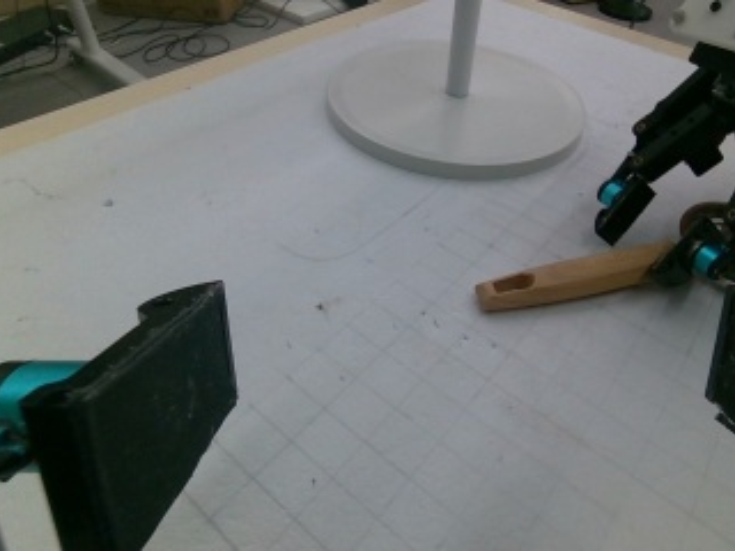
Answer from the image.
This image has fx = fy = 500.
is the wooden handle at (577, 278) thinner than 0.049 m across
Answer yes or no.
Yes

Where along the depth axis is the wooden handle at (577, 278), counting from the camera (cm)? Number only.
26.2

